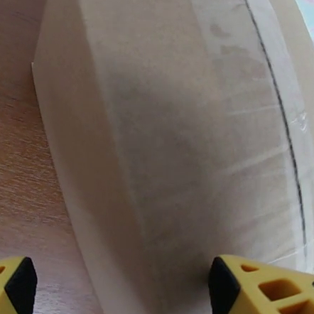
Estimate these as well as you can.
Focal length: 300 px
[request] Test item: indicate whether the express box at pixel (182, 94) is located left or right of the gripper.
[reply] right
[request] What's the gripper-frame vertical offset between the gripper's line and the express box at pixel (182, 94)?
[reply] up: 0.044 meters
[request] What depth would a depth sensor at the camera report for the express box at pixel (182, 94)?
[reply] about 0.105 meters
